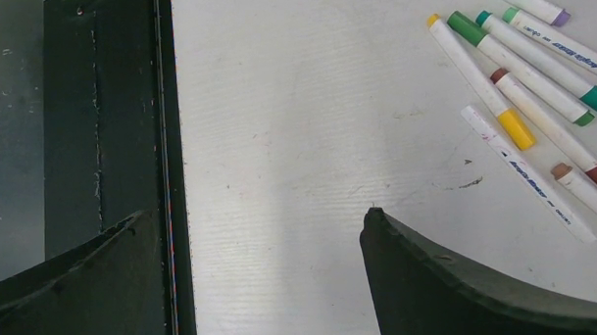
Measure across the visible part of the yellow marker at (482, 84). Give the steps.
Actual span ~ 12.2 cm
Edge pixels: (430, 16), (530, 146)
Apparent span = sqrt((530 - 430)**2 + (146 - 16)**2) = 164 px
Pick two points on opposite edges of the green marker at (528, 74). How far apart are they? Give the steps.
Actual span ~ 12.3 cm
Edge pixels: (452, 14), (589, 122)
Apparent span = sqrt((589 - 452)**2 + (122 - 14)**2) = 174 px
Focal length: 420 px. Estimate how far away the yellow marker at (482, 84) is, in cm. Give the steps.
Depth = focal length * actual span / apparent span = 420 * 12.2 / 164 = 31.2 cm
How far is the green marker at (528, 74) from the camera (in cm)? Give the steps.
Depth = focal length * actual span / apparent span = 420 * 12.3 / 174 = 29.7 cm
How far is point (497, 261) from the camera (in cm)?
30.2
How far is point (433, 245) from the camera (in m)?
0.111
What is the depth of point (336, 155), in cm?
34.5
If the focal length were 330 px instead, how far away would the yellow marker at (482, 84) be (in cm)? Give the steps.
Depth = focal length * actual span / apparent span = 330 * 12.2 / 164 = 24.5 cm
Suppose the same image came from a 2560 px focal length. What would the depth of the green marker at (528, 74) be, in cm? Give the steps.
Depth = focal length * actual span / apparent span = 2560 * 12.3 / 174 = 181.0 cm
